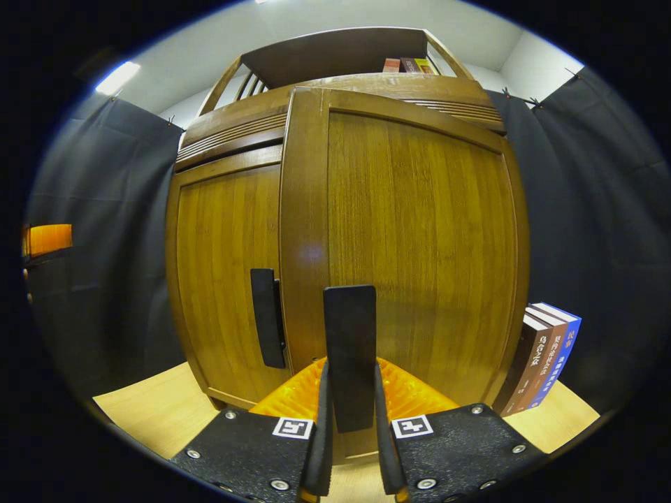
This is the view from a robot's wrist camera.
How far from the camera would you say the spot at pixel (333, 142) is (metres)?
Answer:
0.187m
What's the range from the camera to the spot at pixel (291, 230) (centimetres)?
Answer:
17.7cm
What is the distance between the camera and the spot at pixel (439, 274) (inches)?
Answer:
8.3in
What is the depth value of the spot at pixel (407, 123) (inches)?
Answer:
7.7in
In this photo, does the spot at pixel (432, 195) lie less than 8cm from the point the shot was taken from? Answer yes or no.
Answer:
No
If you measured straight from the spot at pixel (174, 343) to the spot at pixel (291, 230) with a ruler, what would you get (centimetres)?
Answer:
110.4cm
